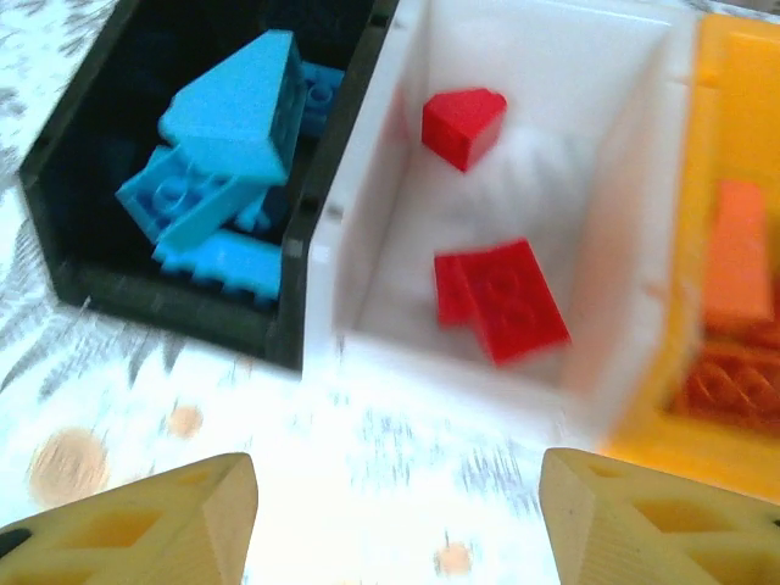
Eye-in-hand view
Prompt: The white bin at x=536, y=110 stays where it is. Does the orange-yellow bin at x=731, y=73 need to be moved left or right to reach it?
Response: left

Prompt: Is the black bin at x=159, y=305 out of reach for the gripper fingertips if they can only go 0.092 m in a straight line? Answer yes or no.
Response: yes

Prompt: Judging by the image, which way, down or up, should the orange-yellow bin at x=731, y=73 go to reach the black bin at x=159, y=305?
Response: down

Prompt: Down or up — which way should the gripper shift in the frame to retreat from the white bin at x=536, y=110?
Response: down

